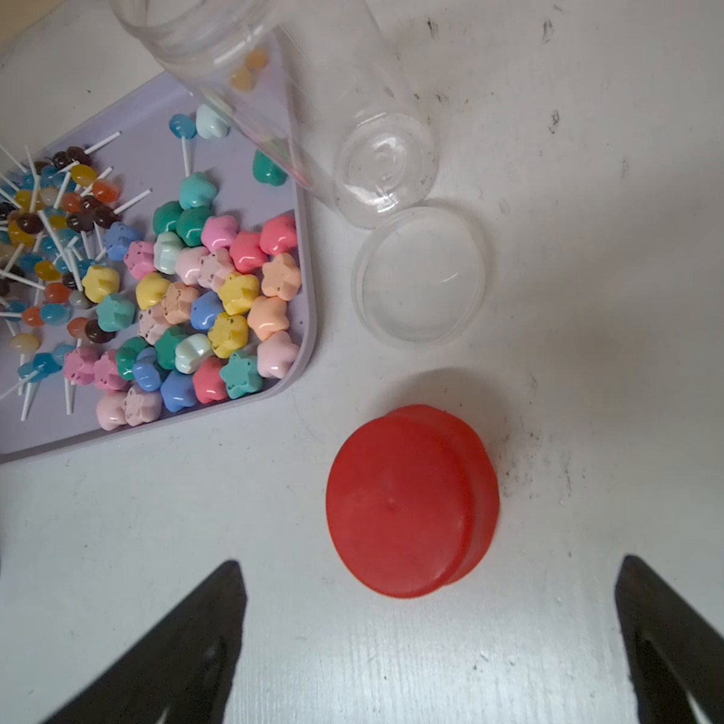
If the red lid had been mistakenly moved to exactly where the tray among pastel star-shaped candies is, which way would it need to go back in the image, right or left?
right
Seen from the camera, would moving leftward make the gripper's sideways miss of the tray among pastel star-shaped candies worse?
no
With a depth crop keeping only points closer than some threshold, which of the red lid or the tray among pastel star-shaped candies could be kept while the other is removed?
the red lid
